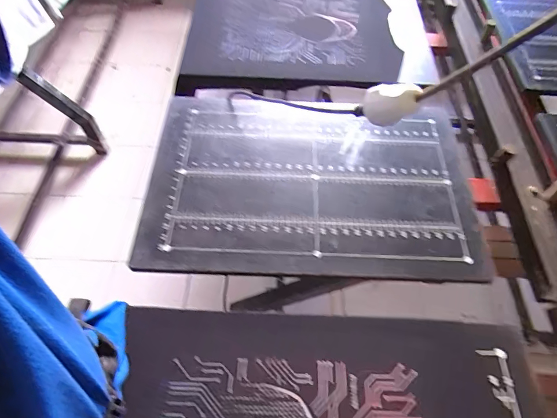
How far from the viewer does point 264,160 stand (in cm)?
74.6

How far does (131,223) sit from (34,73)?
76.8cm

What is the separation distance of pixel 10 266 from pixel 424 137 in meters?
0.74

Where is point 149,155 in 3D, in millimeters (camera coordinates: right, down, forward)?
(-687, -285, 1994)

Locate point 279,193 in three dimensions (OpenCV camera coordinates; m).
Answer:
(0.002, -0.029, 0.698)

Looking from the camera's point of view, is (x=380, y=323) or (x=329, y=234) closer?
(x=380, y=323)

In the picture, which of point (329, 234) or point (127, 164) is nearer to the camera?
point (329, 234)

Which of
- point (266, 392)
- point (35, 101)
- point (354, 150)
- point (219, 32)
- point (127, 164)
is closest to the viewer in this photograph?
point (266, 392)

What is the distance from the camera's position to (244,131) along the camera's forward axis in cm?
79.9

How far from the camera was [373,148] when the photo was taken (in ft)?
2.50

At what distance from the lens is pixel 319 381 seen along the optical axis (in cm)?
52.3

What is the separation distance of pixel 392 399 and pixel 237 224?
35.7cm

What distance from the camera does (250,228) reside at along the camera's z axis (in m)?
0.66

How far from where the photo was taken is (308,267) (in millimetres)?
618

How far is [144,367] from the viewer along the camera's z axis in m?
0.53

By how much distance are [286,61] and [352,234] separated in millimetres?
526

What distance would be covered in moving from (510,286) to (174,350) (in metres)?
0.79

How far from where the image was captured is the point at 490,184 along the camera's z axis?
29.63 inches

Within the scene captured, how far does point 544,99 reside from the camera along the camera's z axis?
0.92 m

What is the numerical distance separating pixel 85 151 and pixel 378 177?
5.585ft

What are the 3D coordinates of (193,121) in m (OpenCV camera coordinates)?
(-0.181, -0.187, 0.802)

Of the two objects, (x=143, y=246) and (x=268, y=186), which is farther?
(x=268, y=186)

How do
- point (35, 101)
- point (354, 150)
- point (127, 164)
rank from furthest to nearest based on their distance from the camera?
1. point (35, 101)
2. point (127, 164)
3. point (354, 150)
